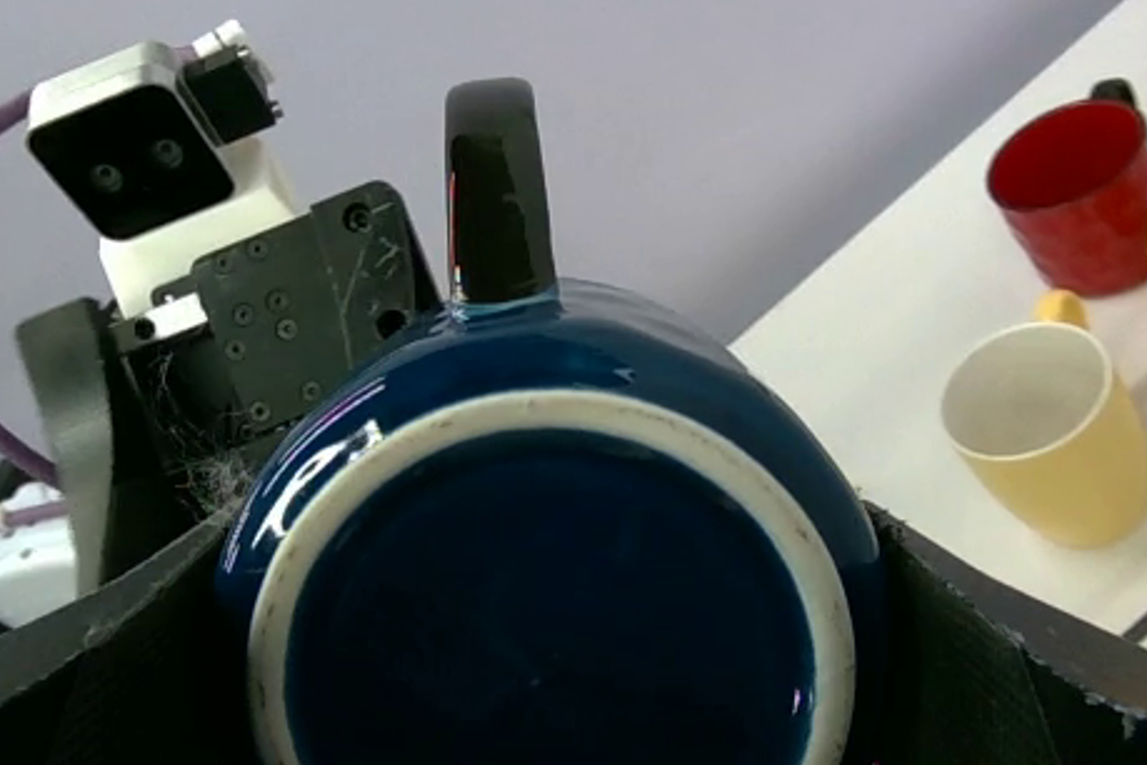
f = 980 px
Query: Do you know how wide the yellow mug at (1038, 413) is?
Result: 7.3cm
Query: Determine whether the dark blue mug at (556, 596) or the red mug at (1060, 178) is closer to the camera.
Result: the dark blue mug
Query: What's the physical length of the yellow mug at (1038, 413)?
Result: 11.6cm
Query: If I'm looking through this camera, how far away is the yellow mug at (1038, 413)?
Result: 50.3cm
